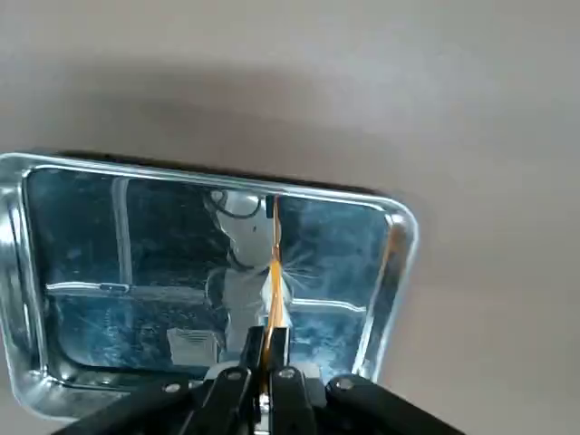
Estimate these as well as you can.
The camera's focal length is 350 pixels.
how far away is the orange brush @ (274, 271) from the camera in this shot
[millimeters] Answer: Depth: 201mm.
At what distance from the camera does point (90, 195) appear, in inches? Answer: Somewhere near 8.9in.
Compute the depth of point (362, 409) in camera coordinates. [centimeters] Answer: That's 9.1cm.
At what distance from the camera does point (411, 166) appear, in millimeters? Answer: 228mm, roughly.
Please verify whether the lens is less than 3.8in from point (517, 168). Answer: No.
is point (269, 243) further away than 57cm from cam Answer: No.
